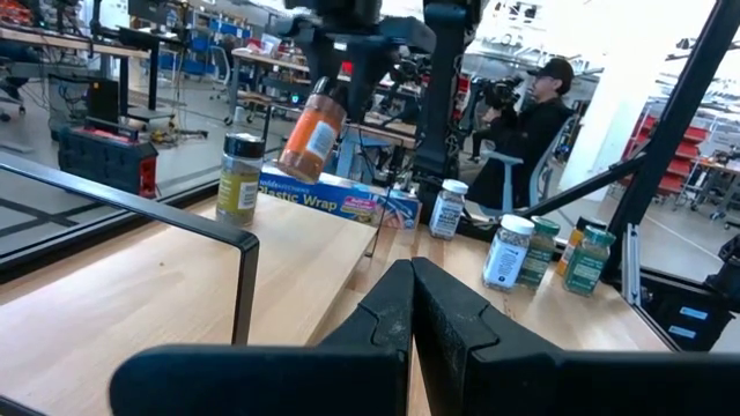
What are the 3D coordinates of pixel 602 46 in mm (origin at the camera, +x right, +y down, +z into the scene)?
(2266, -1618, 3648)

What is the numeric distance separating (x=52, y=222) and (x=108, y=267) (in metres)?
1.901

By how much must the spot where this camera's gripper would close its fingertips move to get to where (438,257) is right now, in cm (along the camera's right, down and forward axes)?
(9.9, 5.7, 51.1)

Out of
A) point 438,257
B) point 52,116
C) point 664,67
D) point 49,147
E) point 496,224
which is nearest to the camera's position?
point 438,257

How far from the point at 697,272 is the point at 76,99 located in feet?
14.669

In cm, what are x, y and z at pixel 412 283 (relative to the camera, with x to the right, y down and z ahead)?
(0.9, 1.7, 8.7)

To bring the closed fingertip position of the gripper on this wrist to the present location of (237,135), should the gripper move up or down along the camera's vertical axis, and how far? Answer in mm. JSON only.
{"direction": "up", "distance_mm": 106}

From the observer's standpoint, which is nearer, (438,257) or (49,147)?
(438,257)

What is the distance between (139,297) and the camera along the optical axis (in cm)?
29.6

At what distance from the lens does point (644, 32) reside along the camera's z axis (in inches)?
137.21

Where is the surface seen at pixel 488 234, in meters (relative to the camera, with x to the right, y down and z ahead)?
(0.232, 0.046, 0.751)

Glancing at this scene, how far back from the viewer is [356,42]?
36.1 centimetres

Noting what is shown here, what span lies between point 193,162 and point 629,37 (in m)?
4.127

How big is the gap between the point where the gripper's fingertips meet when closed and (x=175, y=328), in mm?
236

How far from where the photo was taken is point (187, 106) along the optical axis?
150.73 inches

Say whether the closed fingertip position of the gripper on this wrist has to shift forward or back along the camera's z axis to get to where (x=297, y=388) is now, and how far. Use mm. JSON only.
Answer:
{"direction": "back", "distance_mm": 74}

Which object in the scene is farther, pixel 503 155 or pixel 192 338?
pixel 503 155

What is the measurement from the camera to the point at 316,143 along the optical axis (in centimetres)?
37.5

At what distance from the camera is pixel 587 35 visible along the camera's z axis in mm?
3687

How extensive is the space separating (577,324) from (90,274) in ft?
1.867

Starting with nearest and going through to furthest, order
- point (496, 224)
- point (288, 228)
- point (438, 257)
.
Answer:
1. point (288, 228)
2. point (438, 257)
3. point (496, 224)

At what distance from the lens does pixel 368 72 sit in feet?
1.254

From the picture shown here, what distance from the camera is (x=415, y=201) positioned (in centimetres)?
69.4

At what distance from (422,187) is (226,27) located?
396.3 centimetres

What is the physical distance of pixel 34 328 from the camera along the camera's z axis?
9.63 inches

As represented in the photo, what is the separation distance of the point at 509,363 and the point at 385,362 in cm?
1.9

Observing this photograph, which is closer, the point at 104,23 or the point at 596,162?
the point at 104,23
